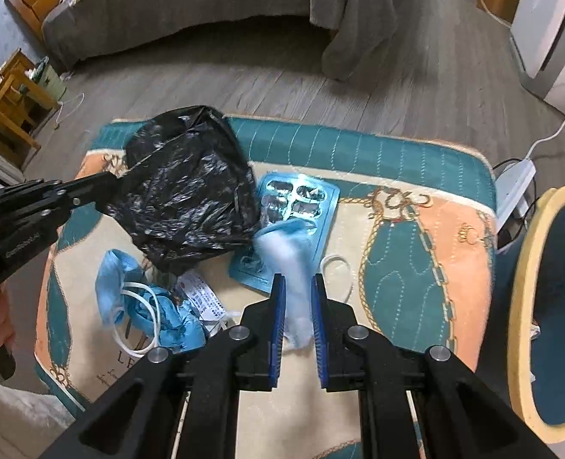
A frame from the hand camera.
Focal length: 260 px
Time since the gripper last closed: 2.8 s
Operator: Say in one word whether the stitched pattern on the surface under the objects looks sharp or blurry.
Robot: Sharp
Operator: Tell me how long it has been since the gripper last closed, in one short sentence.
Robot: It has been 2.8 s since the gripper last closed.
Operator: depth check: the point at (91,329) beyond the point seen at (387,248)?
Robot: Yes
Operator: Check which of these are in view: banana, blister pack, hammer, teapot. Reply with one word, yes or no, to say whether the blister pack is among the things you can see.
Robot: Yes
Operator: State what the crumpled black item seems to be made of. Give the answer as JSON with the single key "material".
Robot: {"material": "plastic"}
